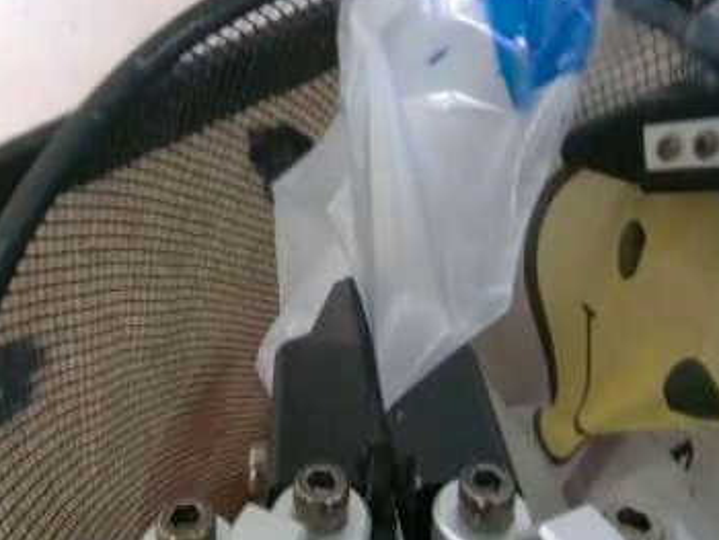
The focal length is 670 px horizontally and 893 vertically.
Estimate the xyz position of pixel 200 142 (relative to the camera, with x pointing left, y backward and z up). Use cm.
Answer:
(12.4, -51.5, 7.4)

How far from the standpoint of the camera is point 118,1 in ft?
1.402

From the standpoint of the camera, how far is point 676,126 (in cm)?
19.3

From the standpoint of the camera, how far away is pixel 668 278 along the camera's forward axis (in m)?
0.203

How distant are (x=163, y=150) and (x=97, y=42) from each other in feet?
0.285

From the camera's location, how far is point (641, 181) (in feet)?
0.676

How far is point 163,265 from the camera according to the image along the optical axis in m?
0.483

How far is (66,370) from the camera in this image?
44.0 cm

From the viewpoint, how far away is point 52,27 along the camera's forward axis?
1.369 feet

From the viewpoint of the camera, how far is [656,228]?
0.205 meters

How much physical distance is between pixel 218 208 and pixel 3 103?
0.518 ft

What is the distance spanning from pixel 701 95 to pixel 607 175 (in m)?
0.032

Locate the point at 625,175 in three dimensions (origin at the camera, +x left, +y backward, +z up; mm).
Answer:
(-81, -212, 21)

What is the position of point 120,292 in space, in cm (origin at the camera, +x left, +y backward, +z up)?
(17.4, -47.1, -1.2)

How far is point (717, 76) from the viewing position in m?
0.190

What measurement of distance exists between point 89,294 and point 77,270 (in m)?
0.018
